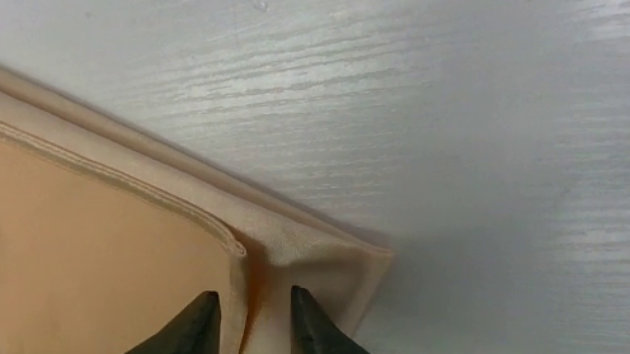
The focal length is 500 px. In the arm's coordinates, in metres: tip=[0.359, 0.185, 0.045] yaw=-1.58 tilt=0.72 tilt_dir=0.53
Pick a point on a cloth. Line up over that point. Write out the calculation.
Cloth: at (38, 234)
Going straight down, the gripper lands at: (272, 286)
Error right in the image ~ -0.102 m
Error up in the image ~ 0.007 m
Image right, in the arm's axes = (cos(yaw), sin(yaw)) = (cos(-1.58), sin(-1.58)) = (-0.009, -1.000)
Image up, in the arm's axes = (-sin(yaw), cos(yaw)) = (1.000, -0.009)
Move = error right * image right + error up * image up = -0.102 * (-0.009, -1.000) + 0.007 * (1.000, -0.009) = (0.008, 0.102) m
Goal = tip + move = (0.359, 0.185) + (0.008, 0.102) = (0.367, 0.287) m
Distance to move = sqrt(0.008**2 + 0.102**2) = 0.102 m
Lined up already (within 0.02 m)? 0.102 >= 0.02, so no
